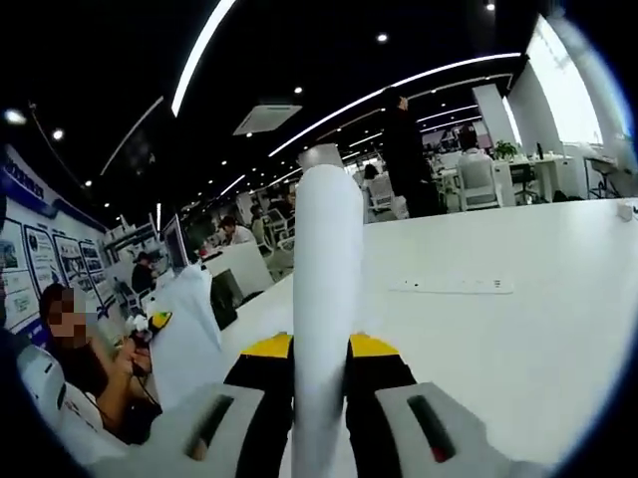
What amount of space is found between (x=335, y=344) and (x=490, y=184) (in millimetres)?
2418

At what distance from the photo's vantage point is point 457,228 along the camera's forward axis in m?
0.651

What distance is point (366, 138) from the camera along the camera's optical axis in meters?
5.087

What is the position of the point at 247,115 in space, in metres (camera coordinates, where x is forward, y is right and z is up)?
(2.624, -1.082, 1.916)

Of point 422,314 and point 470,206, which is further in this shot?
point 470,206

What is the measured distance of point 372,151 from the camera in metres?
5.102

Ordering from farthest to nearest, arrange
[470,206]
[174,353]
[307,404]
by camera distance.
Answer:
1. [470,206]
2. [174,353]
3. [307,404]

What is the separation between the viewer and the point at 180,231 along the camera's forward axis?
0.659 m

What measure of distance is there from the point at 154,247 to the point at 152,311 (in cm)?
438.5

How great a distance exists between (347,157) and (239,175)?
9.624ft

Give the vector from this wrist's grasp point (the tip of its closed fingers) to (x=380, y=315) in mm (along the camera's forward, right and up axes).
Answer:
(271, 113, -96)

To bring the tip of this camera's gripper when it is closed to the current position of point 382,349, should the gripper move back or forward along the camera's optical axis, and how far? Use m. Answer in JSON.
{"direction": "back", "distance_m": 0.039}

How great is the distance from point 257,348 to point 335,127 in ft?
19.272

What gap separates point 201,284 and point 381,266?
1.606 feet

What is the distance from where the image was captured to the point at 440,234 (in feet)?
2.164

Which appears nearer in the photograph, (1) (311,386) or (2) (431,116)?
(1) (311,386)

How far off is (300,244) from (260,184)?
5409mm

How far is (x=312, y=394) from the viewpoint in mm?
80

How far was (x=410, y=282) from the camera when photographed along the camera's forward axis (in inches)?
18.52

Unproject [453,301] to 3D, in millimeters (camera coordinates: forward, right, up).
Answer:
(339, 262, -117)

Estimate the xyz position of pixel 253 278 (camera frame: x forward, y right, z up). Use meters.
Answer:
(2.164, -0.707, -0.398)

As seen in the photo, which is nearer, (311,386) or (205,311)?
(311,386)

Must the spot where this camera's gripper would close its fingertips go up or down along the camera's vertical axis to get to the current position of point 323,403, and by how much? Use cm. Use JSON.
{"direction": "down", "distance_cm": 2.3}

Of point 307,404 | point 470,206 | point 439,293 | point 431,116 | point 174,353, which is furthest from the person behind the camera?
point 431,116

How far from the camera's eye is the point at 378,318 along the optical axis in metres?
0.393

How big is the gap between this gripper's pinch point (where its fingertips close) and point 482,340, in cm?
27.5

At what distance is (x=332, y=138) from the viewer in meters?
5.466
